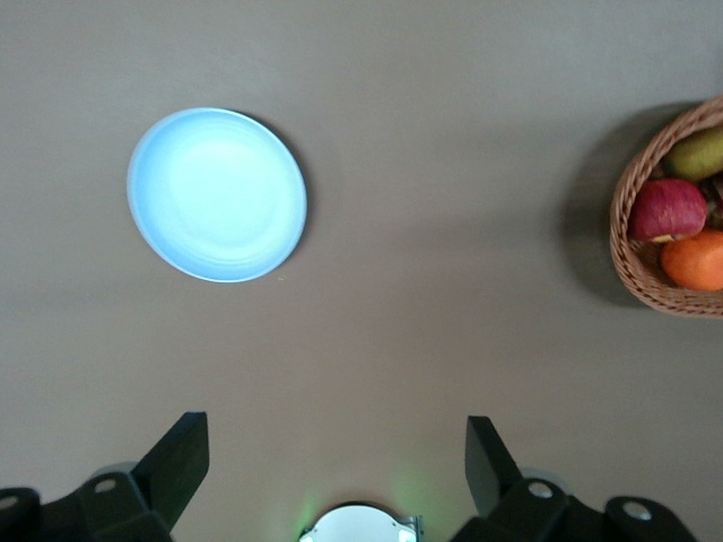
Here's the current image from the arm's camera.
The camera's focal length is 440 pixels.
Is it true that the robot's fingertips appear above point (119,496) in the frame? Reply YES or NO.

YES

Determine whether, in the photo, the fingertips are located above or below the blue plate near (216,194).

below

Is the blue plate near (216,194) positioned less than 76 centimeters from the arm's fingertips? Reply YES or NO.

YES

